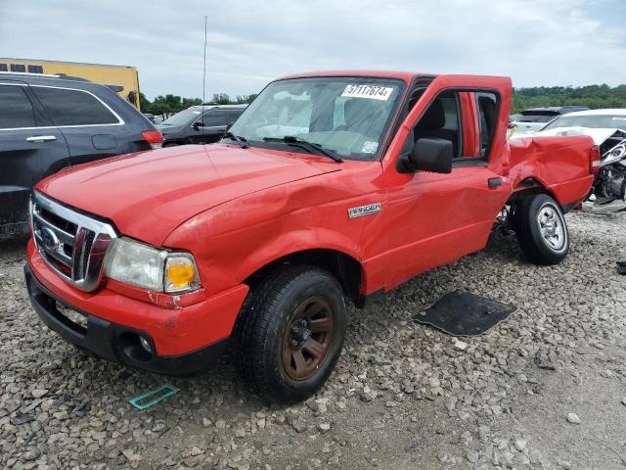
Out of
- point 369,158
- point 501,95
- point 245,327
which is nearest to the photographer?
point 245,327

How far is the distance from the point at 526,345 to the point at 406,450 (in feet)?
5.09

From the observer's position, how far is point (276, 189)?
8.24 feet

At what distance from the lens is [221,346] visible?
93.0 inches

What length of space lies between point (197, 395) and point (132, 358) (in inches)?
28.0

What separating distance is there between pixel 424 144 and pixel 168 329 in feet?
5.90

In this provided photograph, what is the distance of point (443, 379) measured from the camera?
10.3ft

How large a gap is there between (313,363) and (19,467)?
1.53 metres

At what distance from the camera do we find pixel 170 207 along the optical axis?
2268 millimetres

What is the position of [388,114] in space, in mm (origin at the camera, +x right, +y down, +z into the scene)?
(497, -791, 3225)

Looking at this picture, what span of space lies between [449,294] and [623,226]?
4.43m

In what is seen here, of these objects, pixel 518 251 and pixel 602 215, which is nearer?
pixel 518 251

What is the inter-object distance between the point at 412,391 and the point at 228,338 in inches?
50.2

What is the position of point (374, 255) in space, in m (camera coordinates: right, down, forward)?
(0.38, 0.13, 3.09)

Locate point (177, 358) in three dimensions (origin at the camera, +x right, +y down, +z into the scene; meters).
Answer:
(-0.61, 0.56, 2.23)

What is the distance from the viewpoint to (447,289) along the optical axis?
4.57 m

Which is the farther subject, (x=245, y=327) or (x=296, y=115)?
(x=296, y=115)

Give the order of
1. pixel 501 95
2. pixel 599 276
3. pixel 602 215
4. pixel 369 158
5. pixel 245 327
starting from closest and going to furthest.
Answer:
pixel 245 327
pixel 369 158
pixel 501 95
pixel 599 276
pixel 602 215

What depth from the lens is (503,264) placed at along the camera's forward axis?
5266 mm

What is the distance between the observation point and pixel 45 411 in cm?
267

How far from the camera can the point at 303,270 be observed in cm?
271

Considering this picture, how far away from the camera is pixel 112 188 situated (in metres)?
2.52
